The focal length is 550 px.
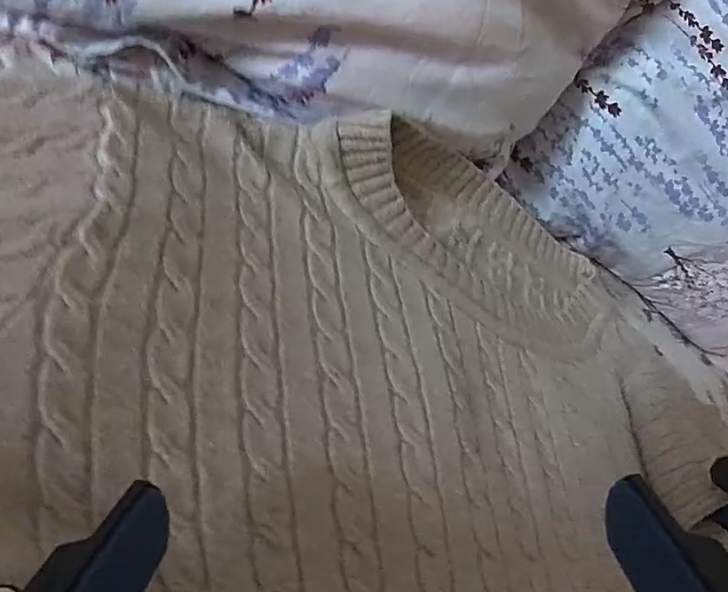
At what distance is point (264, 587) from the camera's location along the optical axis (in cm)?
12.2

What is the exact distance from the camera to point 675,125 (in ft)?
0.986

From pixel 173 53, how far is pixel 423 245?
0.471 feet

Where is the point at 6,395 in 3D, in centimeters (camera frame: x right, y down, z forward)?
(-8.3, 2.1, 10.5)

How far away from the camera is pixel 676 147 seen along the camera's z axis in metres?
0.311

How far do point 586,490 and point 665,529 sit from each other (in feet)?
0.558

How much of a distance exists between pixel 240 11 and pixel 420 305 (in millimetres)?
140

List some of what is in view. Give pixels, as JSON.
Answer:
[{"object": "cream cable-knit sweater", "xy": [323, 430]}]

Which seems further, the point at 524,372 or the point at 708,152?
the point at 708,152

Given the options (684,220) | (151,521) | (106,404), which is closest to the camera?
(151,521)

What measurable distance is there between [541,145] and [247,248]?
22.2 centimetres

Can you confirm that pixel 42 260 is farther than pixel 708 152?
No

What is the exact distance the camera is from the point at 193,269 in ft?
0.536

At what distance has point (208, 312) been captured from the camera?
0.159 metres

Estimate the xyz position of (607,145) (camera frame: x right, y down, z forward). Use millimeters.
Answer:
(153, -98, 313)

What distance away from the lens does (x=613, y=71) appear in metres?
0.296

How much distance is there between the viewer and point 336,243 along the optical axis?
0.219m

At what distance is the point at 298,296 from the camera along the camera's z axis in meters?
0.189
